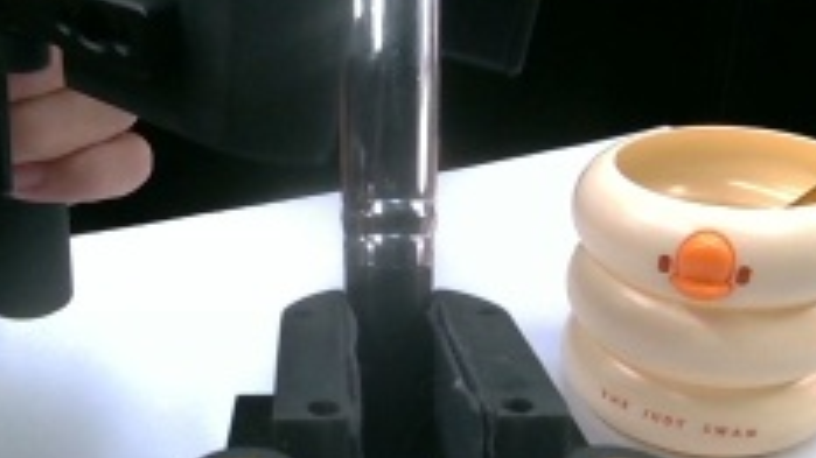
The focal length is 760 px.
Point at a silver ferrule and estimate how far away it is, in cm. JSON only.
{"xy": [390, 71], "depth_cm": 8.6}
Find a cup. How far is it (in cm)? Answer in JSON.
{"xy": [716, 319], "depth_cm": 24.6}
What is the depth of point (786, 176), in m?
0.287
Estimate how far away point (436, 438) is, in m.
0.088
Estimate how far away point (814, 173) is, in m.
0.275
